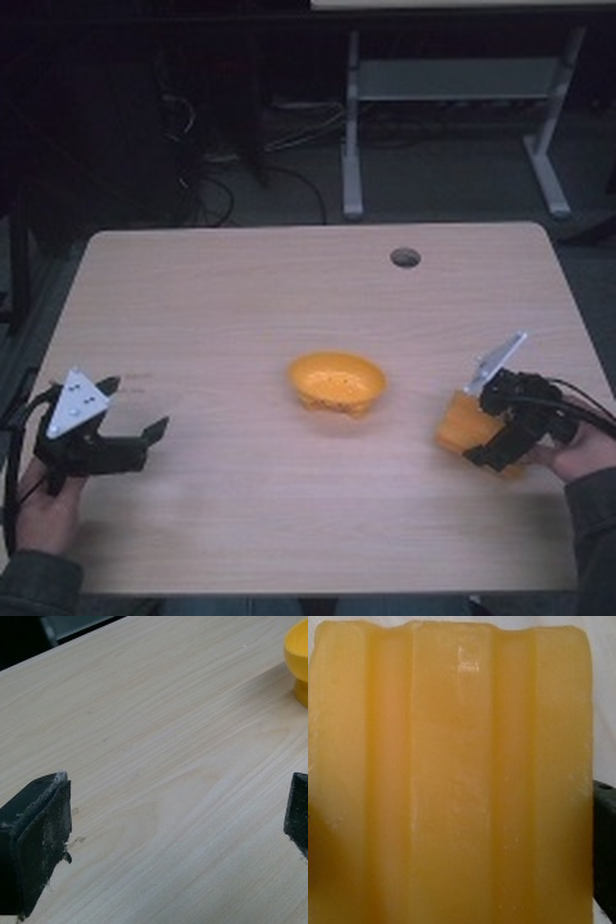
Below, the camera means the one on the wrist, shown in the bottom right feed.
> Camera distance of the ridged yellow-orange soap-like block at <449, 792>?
around 3.1 inches
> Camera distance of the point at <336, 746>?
around 2.9 inches
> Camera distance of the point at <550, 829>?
around 3.3 inches
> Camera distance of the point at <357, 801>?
around 3.0 inches
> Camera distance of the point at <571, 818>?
around 3.3 inches
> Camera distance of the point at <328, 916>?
around 2.9 inches
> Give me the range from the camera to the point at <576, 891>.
around 3.3 inches
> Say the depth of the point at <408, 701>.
around 3.0 inches
